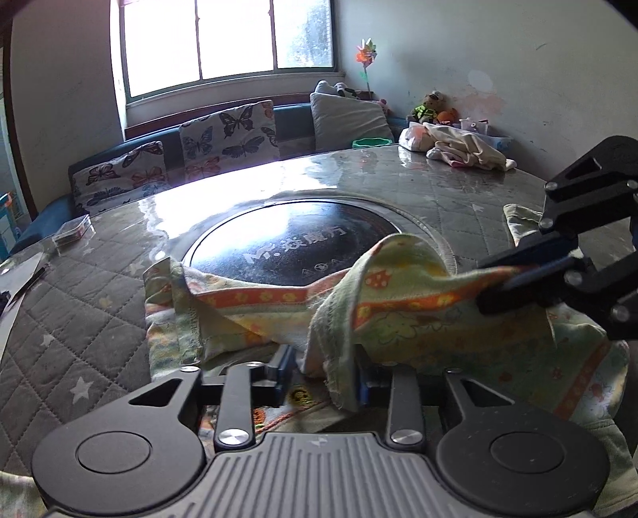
Q: Give me the direct distance from point <493, 101> to point <126, 200>. [m]
A: 2.251 m
Q: Give me the direct distance from point <138, 320> to point <376, 242>. [m]
A: 0.240 m
Q: Give me the direct distance from point <401, 258> to point <366, 161>. [m]
A: 0.469 m
Q: Is point <376, 242> more in the foreground than point <469, 327>? True or false?
A: false
Q: Who's closer to the camera, point <138, 320> or point <366, 161>?
A: point <138, 320>
Q: Relative to the camera, is point <401, 258> nearer than point <493, 101>? True or false?
A: true
Q: Can you tell if point <126, 200> is more than 2.3 m away from the camera? True or false?
A: false
